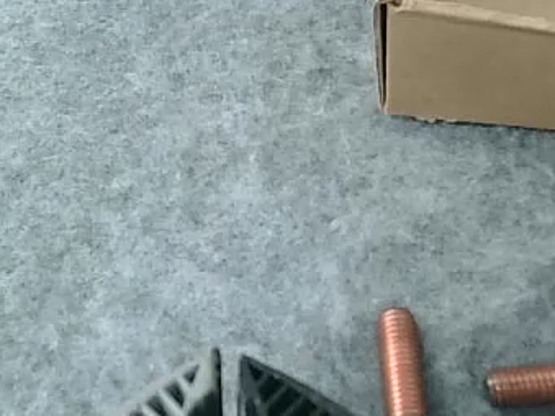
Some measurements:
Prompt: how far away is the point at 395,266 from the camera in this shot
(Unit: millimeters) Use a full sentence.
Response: Looking through the camera, the point at 395,266 is about 181 mm away.

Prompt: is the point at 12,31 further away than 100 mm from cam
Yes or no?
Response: Yes

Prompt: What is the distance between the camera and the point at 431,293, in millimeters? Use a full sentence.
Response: The point at 431,293 is at a depth of 176 mm.

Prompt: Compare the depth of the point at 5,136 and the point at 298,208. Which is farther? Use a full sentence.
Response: Of the point at 5,136 and the point at 298,208, the one farther from the camera is the point at 5,136.

